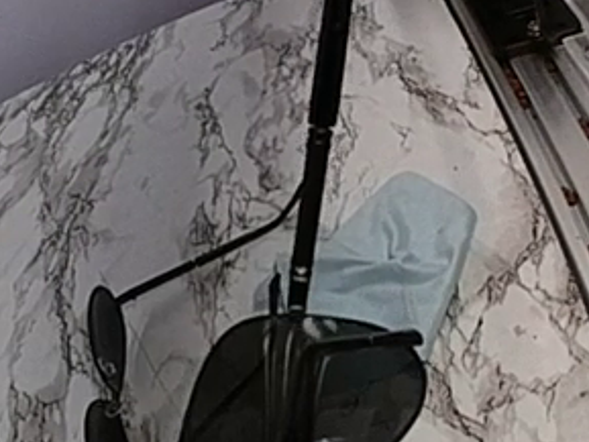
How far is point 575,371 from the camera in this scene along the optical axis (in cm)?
30.2

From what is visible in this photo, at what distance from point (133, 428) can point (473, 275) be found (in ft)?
0.686

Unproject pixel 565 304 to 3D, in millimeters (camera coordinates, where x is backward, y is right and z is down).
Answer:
(-327, 136, 40)

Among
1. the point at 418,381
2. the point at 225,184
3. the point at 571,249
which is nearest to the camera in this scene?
the point at 418,381

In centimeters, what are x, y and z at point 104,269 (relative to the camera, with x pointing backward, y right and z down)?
(-47.6, -13.4, 3.3)

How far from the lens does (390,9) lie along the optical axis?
559 millimetres

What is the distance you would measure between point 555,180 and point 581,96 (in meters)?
0.074

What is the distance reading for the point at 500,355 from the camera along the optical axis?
1.059 feet

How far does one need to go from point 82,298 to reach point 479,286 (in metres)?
0.271

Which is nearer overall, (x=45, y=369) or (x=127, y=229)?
(x=45, y=369)

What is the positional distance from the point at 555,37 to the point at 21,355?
17.29 inches

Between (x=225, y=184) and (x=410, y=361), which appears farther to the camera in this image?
(x=225, y=184)

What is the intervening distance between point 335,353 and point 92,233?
0.396 meters

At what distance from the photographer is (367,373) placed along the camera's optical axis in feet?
0.496

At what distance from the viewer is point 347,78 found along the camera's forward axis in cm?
51.3

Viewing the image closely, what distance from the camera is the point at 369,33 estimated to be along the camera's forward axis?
0.546 metres

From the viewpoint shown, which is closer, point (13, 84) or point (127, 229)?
point (127, 229)

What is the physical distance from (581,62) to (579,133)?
72 millimetres

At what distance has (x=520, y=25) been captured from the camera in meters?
0.476

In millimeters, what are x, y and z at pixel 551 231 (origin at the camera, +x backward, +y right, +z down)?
(-359, 140, 4)

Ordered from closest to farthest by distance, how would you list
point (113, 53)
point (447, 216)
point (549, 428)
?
point (549, 428) < point (447, 216) < point (113, 53)

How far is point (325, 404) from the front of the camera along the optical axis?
143 mm

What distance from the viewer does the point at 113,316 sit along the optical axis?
0.413 m
